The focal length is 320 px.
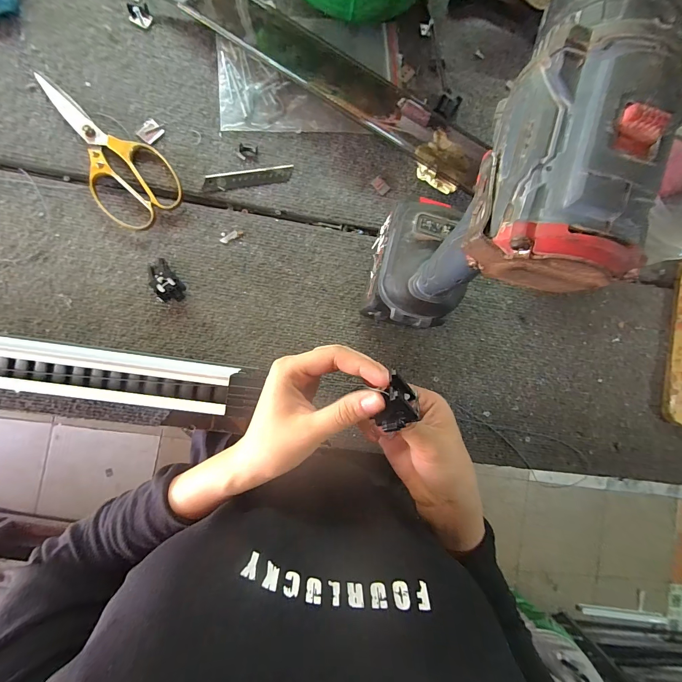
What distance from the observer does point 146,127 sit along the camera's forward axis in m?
0.355

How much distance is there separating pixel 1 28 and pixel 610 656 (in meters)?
2.187

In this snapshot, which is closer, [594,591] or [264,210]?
[264,210]

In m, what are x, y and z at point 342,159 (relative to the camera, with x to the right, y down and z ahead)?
(0.002, -0.217, 0.386)

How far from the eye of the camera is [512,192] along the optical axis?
0.116 meters

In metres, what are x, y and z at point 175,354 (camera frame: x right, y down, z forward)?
(-0.186, 0.015, 0.363)

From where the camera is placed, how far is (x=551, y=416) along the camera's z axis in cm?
40.9

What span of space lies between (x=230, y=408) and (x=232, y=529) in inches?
4.01

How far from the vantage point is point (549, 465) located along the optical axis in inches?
16.07

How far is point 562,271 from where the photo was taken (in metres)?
0.117

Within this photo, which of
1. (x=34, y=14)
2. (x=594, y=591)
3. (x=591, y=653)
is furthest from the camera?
(x=594, y=591)

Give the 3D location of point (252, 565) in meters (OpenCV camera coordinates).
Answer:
(-0.053, 0.134, 0.194)

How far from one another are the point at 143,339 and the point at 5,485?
1451 mm

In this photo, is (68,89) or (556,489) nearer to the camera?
(68,89)

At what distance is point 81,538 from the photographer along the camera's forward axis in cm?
26.9

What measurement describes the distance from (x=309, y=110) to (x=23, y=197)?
0.324 m

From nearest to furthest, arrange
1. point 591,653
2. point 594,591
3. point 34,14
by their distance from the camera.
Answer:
1. point 34,14
2. point 591,653
3. point 594,591

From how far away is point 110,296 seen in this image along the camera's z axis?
0.354 meters

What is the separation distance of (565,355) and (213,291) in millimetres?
440

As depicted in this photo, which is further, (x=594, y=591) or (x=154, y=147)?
(x=594, y=591)

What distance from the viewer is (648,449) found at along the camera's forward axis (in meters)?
0.420

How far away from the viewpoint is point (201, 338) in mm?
366

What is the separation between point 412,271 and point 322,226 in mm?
173
